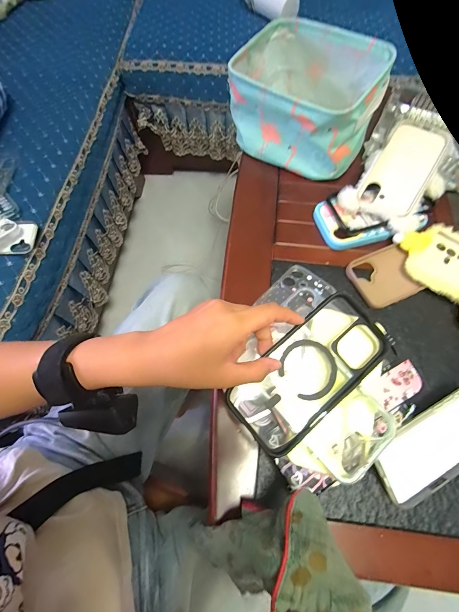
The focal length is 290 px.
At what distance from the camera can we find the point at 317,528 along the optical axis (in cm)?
20.6

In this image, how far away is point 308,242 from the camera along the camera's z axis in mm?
424

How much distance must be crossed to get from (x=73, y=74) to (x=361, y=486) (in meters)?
1.080

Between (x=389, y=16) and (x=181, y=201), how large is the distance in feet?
2.658

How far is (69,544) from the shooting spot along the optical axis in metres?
0.268

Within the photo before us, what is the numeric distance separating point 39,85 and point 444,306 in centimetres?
101.8

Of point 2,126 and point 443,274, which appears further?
point 2,126

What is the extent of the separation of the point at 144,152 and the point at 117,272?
0.452 meters

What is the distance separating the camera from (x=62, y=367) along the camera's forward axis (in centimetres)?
22.5

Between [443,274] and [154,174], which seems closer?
[443,274]

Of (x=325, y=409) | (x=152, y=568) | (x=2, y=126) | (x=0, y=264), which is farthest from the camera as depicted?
(x=2, y=126)

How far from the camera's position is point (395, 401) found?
287 millimetres

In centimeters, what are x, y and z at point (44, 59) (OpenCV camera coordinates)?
(-49.7, -66.1, 77.2)

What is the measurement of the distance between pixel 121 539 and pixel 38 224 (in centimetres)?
57.4

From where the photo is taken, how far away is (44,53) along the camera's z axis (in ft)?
2.571

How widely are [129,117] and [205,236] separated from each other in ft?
1.443

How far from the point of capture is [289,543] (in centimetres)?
20.6

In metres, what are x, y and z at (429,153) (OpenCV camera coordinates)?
(0.284, -0.216, 0.408)

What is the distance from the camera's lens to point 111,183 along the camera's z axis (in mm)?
845

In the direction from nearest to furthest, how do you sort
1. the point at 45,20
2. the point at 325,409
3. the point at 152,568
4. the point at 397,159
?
the point at 325,409 → the point at 152,568 → the point at 397,159 → the point at 45,20

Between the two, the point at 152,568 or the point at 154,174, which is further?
the point at 154,174

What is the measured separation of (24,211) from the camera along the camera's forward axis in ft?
1.908

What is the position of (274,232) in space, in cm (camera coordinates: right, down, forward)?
(6.8, -11.0, 43.0)
